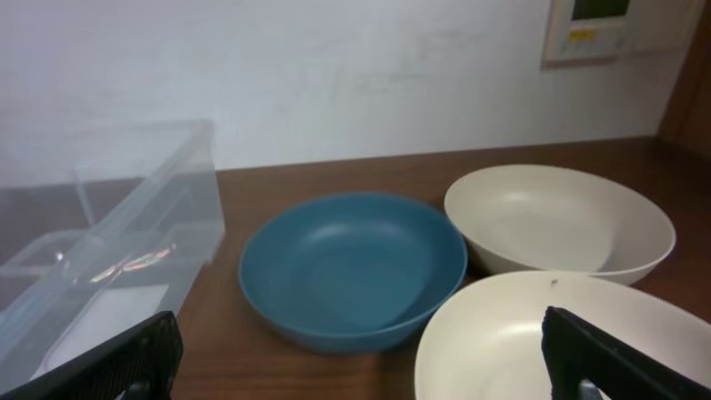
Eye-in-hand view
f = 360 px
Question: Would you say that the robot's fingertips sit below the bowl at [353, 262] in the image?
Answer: Yes.

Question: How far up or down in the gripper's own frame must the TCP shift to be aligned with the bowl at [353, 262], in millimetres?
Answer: You'd move 143mm down.

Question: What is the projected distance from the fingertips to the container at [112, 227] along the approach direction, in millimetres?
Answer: Around 132mm forward.

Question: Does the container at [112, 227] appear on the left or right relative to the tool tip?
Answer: For the container at [112, 227], it's left.

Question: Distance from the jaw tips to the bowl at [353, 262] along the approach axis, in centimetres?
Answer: Looks like 23.9cm.

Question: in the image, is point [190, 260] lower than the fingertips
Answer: No.

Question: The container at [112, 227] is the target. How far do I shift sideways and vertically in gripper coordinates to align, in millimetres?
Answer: Go 158mm left and 43mm down.

